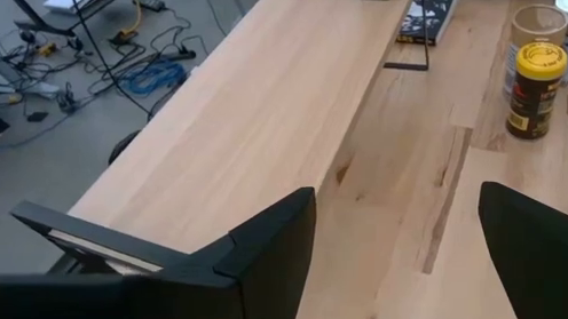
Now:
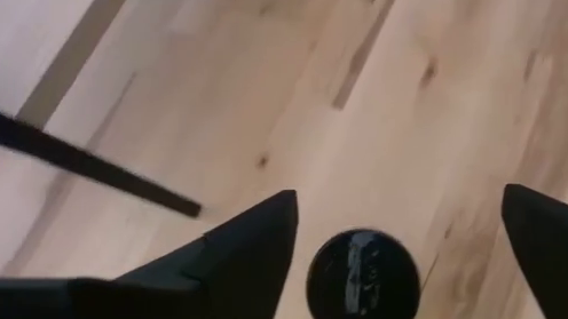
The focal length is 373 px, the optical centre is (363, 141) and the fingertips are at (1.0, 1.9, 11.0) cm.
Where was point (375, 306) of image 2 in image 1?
out of view
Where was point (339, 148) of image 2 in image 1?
[433, 307]
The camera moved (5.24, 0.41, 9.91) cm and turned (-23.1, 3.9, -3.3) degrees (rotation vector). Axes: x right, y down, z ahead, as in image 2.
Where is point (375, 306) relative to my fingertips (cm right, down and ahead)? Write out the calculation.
In image 1: out of view, so can't triangulate
Depth ≈ 13.7 cm
Right of the camera = (x - centre x) × depth / focal length = (375 - 363) × 13.7 / 373 = 0.4 cm
Down from the camera = (y - centre y) × depth / focal length = (306 - 141) × 13.7 / 373 = 6.1 cm
From the fingertips = (right, down, depth) - fingertips = (0.4, 6.1, 13.7) - (1.0, 1.9, 11.0) = (-0.6, 4.2, 2.7) cm
Would closing now pinch that exact spot? no
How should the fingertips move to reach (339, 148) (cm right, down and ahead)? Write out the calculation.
In image 1: (433, 307)
Lens distortion: small
Corrected for the turn = (433, 307) rotated by (23.1, -3.9, 3.3) degrees = (397, 149)
Shift in x = 397 - 339 = 58 px
Pixels from centre = 397 - 363 = 34 px
Depth = (focal length × move right - pixels from centre × move ahead) / shift = (373 × 5.24 - 34 × 9.91) / 58 = (1954.52 - 336.94) / 58 = 1617.58 / 58 = 27.9 cm
Right of the camera = (x - centre x) × depth / focal length = (339 - 363) × 27.9 / 373 = -1.8 cm
Down from the camera = (y - centre y) × depth / focal length = (148 - 141) × 27.9 / 373 = 0.5 cm
From the fingertips = (right, down, depth) - fingertips = (-1.8, 0.5, 27.9) - (1.0, 1.9, 11.0) = (-2.8, -1.4, 16.9) cm
Would closing now pinch that exact spot? no
